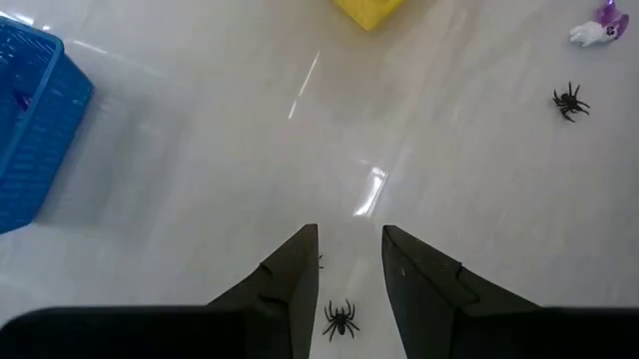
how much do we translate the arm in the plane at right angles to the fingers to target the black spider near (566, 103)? 206 millimeters to the right and 25 millimeters up
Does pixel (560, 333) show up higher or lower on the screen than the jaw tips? lower
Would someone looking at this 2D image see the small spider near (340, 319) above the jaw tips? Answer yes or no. no
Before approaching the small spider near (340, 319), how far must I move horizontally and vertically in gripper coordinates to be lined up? 4 millimeters to the right and 137 millimeters down
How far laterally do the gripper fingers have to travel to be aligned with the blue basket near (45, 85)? 193 millimeters to the left
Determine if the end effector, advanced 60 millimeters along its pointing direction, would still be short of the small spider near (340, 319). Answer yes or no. yes
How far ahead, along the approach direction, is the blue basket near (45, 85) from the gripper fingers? 123 millimeters
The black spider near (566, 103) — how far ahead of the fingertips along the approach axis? 195 millimeters
